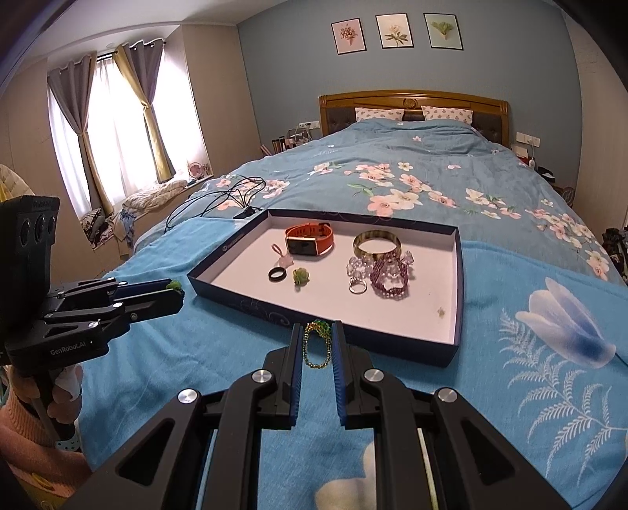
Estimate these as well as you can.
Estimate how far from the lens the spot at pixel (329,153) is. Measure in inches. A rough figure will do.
41 in
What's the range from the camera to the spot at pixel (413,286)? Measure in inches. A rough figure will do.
10 in
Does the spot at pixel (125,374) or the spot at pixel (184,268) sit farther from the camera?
the spot at pixel (184,268)
